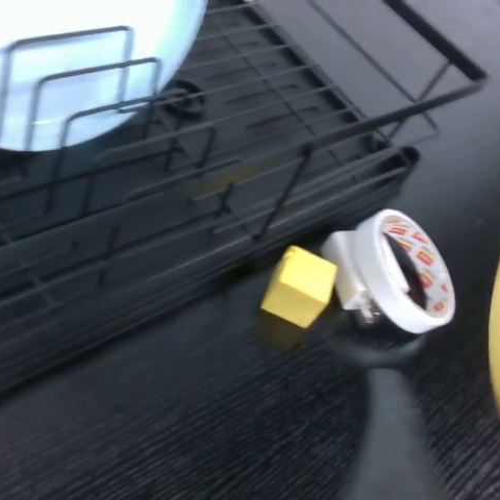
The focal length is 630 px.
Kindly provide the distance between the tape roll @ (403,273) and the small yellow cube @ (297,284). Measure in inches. Roughly 4.8 in
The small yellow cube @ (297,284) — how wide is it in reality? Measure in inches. Roughly 1.7 in
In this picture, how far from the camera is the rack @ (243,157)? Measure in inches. Roughly 21.2 in
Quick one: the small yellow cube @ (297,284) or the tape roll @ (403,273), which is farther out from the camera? The tape roll
